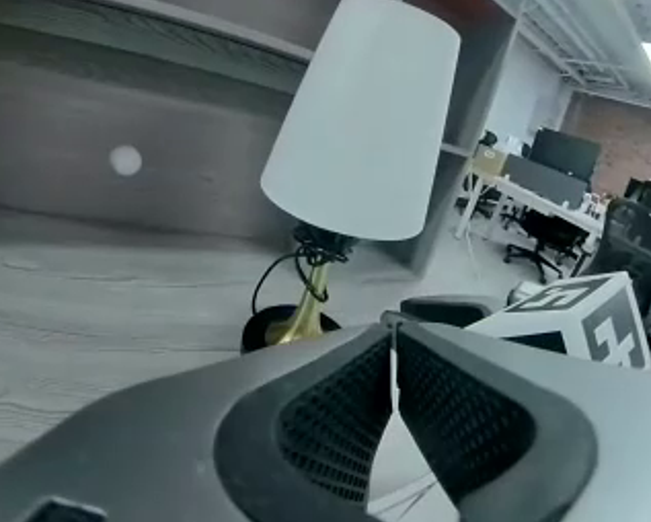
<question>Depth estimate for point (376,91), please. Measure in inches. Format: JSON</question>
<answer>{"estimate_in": 7.2}</answer>
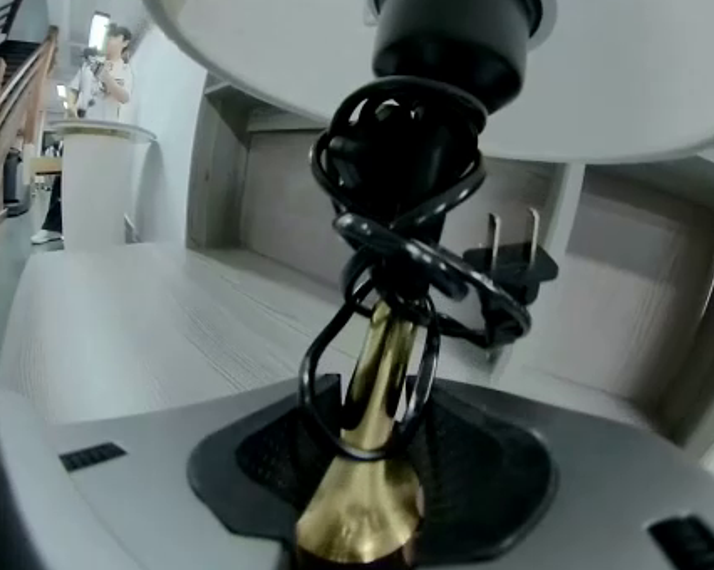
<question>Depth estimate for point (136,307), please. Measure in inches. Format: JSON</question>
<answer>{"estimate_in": 10.2}</answer>
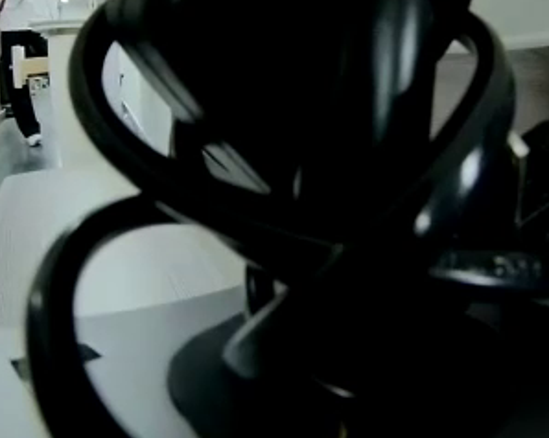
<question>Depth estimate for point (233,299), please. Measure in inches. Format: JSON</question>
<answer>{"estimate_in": 10.3}</answer>
